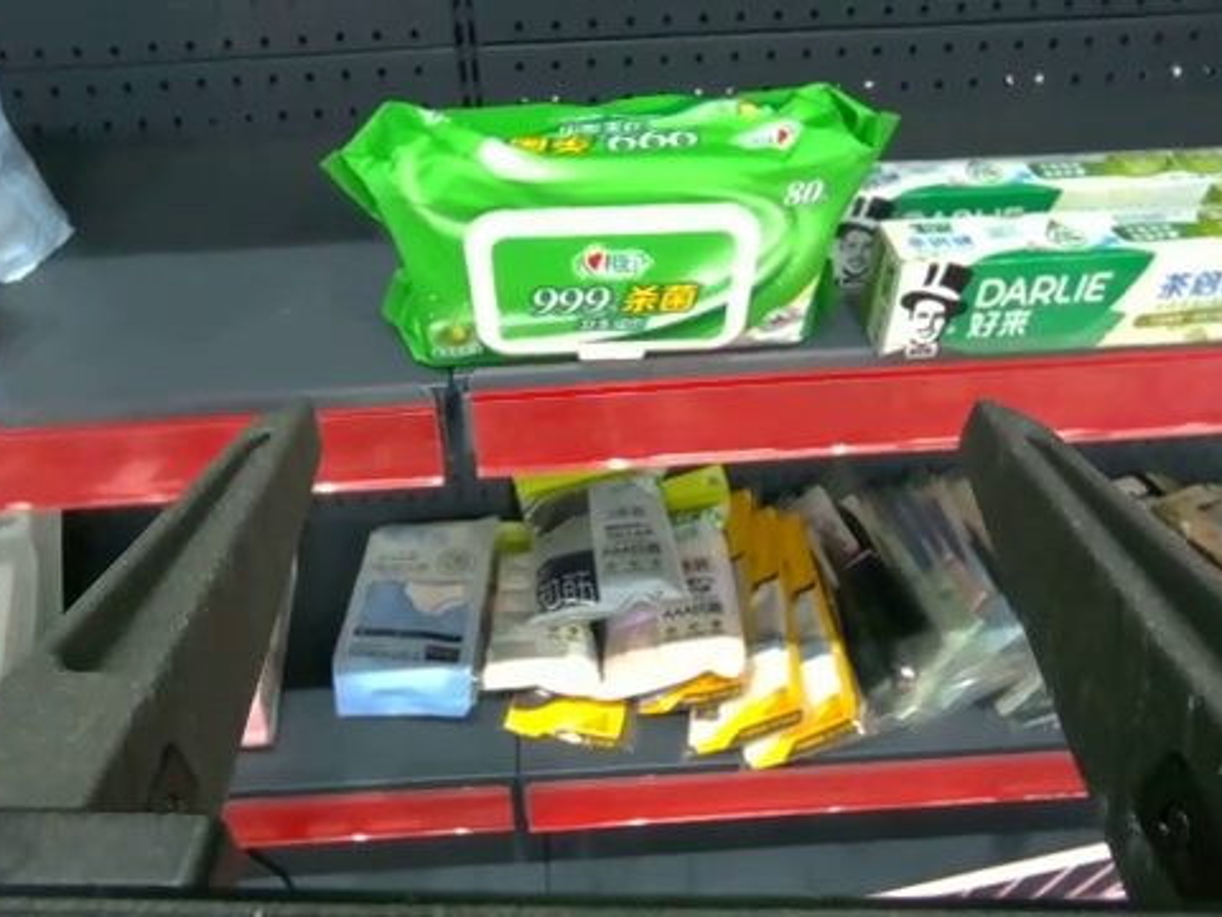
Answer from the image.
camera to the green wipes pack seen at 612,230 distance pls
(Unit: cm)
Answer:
From the viewpoint of this photo, the green wipes pack seen at 612,230 is 32.7 centimeters away.
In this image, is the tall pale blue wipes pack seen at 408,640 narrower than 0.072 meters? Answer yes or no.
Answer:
No.
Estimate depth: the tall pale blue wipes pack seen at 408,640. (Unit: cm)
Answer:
The range from the camera to the tall pale blue wipes pack seen at 408,640 is 72.5 centimeters.
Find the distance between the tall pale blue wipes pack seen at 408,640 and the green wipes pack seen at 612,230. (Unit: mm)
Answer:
The tall pale blue wipes pack seen at 408,640 and the green wipes pack seen at 612,230 sit about 491 millimeters from each other.
